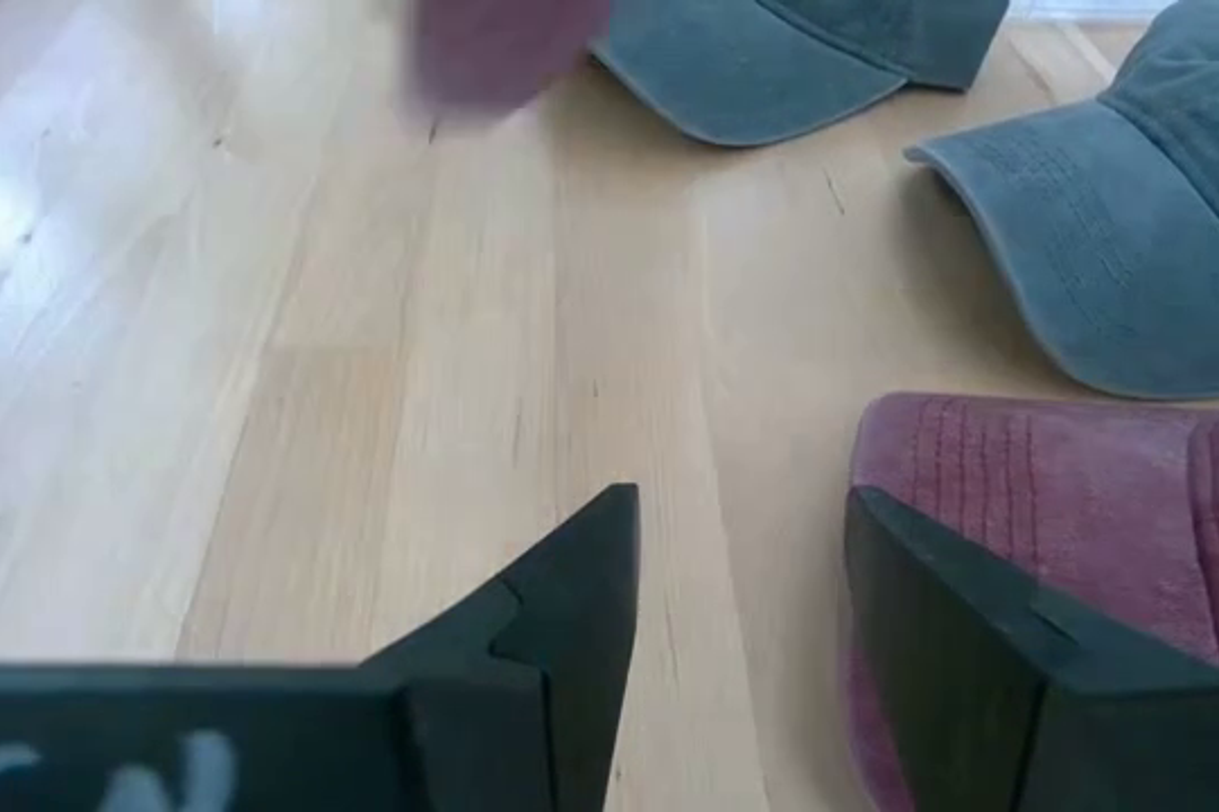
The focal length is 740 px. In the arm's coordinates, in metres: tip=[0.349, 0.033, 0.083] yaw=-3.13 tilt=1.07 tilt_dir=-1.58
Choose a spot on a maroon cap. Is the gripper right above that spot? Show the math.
Maroon cap: at (1211, 519)
Spot straight below the gripper: (711, 727)
Gap right in the image ≈ 0.107 m
Gap up in the image ≈ 0.029 m
Image right, in the arm's axes = (cos(yaw), sin(yaw)) = (cos(-3.13), sin(-3.13)) = (-1.000, -0.012)
Image up, in the arm's axes = (-sin(yaw), cos(yaw)) = (0.012, -1.000)
Move = gap right * image right + gap up * image up = 0.107 * (-1.000, -0.012) + 0.029 * (0.012, -1.000) = (-0.107, -0.030) m
New position = tip + move = (0.349, 0.033) + (-0.107, -0.030) = (0.242, 0.003) m
Distance to move = sqrt((-0.107)^2 + (-0.030)^2) = 0.111 m
Lined up (within 0.02 m)? 0.111 >= 0.02, so no
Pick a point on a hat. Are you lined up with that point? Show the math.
Hat: at (1181, 201)
Spot straight below the gripper: (711, 727)
Gap right in the image ≈ 0.154 m
Gap up in the image ≈ 0.148 m
Image right, in the arm's axes = (cos(yaw), sin(yaw)) = (cos(-3.13), sin(-3.13)) = (-1.000, -0.012)
Image up, in the arm's axes = (-sin(yaw), cos(yaw)) = (0.012, -1.000)
Move = gap right * image right + gap up * image up = 0.154 * (-1.000, -0.012) + 0.148 * (0.012, -1.000) = (-0.152, -0.150) m
New position = tip + move = (0.349, 0.033) + (-0.152, -0.150) = (0.197, -0.117) m
Distance to move = sqrt((-0.152)^2 + (-0.150)^2) = 0.214 m
Lined up (within 0.02 m)? 0.214 >= 0.02, so no
